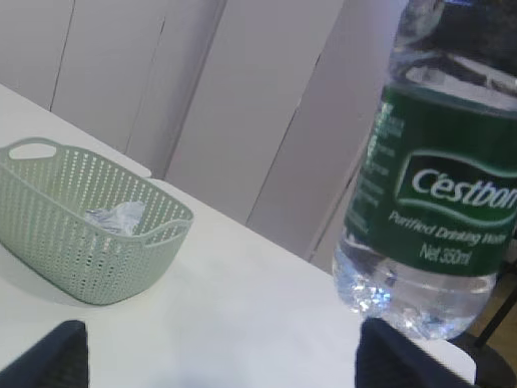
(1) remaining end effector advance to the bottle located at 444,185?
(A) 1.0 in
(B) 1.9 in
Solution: B
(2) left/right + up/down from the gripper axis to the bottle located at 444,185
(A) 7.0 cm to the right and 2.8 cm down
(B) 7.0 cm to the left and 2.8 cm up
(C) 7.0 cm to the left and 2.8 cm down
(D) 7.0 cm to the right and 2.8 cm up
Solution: D
